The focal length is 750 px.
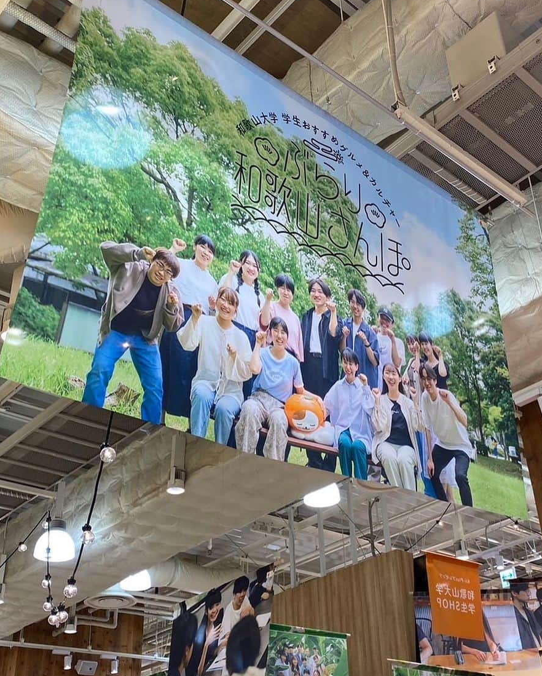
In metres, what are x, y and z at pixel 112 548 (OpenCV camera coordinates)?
(-1.79, 2.38, 8.38)

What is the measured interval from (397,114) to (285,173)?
2.61 feet

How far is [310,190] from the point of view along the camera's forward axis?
3.80 m

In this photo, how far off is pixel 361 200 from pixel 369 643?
5.02 metres

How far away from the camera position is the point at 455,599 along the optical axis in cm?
686

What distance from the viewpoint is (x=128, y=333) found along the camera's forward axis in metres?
2.81

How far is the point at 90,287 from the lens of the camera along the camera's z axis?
2.78m

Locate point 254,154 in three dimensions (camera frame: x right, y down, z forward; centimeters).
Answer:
(-8, -89, 366)

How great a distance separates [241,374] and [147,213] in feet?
2.51

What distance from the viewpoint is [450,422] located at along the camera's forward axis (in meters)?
3.81

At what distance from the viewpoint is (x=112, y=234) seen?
9.59 ft

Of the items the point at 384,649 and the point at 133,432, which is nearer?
the point at 384,649

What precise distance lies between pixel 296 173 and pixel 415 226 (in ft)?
2.84

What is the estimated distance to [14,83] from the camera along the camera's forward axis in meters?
4.16

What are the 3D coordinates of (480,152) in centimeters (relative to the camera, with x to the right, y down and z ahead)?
(141, -124, 502)

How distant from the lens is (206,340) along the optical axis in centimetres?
301

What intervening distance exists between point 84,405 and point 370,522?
142 inches

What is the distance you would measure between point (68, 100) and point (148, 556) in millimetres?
6577

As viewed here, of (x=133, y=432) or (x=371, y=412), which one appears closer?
(x=371, y=412)

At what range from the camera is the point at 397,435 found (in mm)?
3476

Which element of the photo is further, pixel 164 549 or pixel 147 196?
pixel 164 549

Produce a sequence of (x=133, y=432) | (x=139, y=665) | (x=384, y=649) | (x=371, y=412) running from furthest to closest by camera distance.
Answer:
(x=139, y=665) → (x=133, y=432) → (x=384, y=649) → (x=371, y=412)

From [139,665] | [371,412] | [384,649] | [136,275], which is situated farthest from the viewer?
[139,665]
